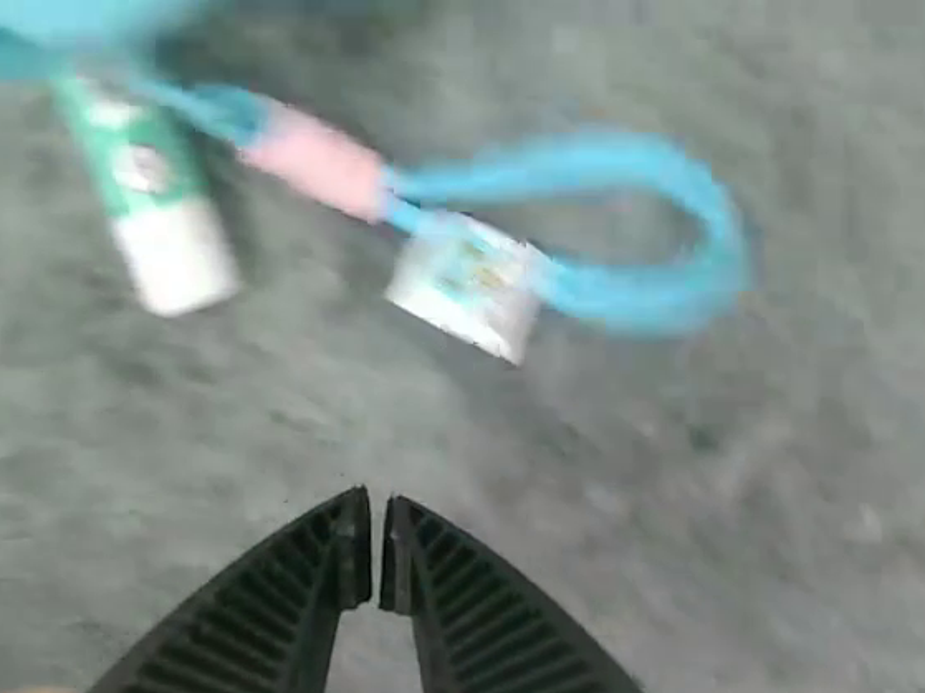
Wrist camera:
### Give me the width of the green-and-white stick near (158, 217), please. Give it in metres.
0.022m

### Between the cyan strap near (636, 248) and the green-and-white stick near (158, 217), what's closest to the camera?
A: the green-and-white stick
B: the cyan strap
A

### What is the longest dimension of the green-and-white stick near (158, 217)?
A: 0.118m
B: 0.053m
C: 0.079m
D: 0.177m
B

